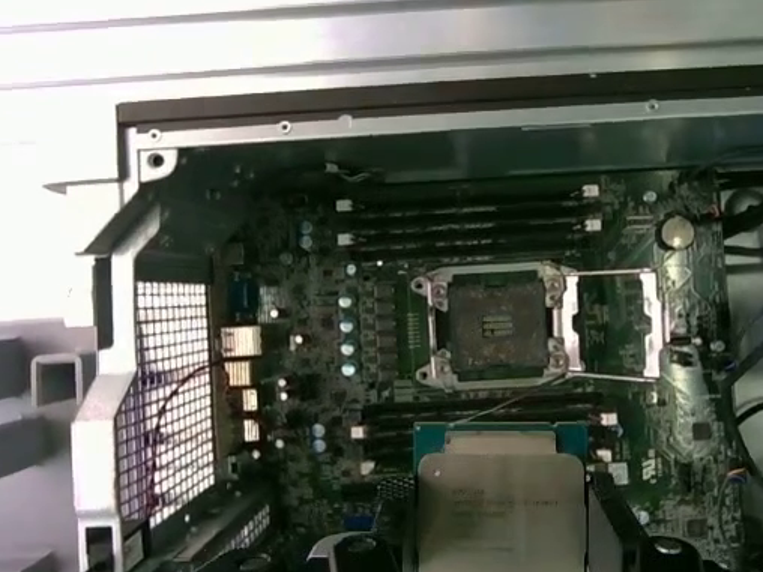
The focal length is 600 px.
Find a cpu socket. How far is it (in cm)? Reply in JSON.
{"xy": [500, 317], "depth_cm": 36.6}
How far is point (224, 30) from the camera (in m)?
0.40
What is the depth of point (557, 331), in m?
0.36
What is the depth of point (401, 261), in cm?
36.8
